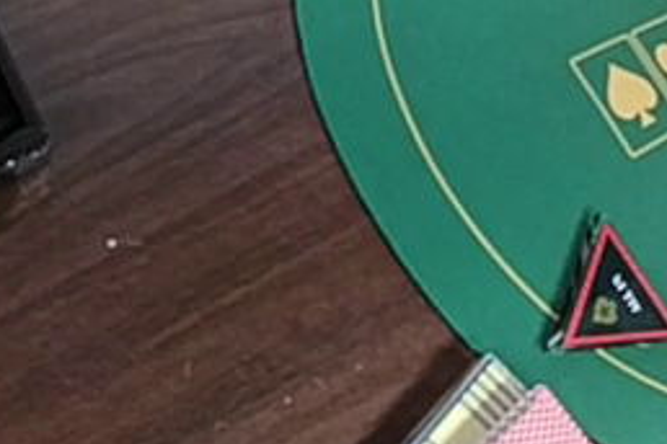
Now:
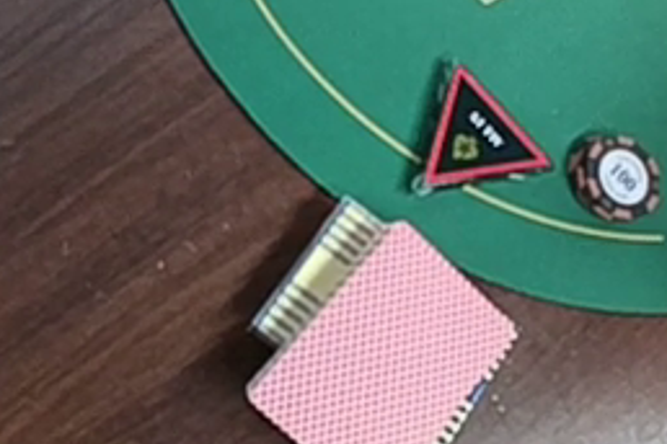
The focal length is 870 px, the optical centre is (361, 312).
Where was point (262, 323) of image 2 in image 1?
out of view
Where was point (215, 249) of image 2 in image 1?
[346, 389]
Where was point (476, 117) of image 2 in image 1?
[618, 280]
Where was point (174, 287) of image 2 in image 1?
[300, 426]
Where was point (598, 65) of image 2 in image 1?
out of view
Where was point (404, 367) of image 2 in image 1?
out of view
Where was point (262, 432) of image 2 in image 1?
out of view
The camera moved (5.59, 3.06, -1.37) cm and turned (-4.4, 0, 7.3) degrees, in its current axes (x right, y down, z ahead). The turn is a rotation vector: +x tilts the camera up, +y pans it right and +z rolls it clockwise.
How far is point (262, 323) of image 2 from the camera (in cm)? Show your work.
Match in image 1: out of view, so can't triangulate
Depth ≈ 33.4 cm
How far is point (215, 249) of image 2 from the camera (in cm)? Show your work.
Match in image 1: (346, 389)
Lens distortion: small
Corrected for the turn = (346, 389) rotated by (4.4, 0, -7.3) degrees = (352, 323)
Parallax in x = 352 − 215 = 137 px
Pixels from centre = 352 − 361 = -9 px
Depth = (focal length × move right − pixels from centre × move ahead) ÷ parallax = (870 × 5.59 − (-9) × (-1.37)) ÷ 137 = (4863.3 − 12.33) ÷ 137 = 4850.97 ÷ 137 = 35.4 cm
